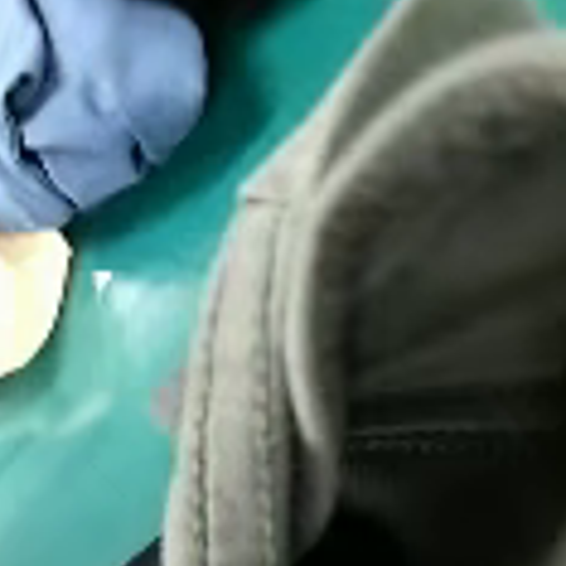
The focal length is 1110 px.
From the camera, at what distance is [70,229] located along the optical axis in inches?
24.17

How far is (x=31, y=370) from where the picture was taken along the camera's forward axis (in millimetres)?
593

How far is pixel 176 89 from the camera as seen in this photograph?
567 mm

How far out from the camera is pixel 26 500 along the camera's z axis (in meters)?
0.559

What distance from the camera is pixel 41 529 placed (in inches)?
21.46

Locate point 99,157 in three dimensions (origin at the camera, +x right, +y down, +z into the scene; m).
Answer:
(-0.095, -0.065, 0.573)

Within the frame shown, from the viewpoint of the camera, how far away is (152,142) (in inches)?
22.35

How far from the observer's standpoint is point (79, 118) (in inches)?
22.43

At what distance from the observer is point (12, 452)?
0.579m

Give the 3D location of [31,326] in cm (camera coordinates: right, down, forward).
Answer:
(-13.7, 2.3, 59.5)

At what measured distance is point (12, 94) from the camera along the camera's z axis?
1.908ft
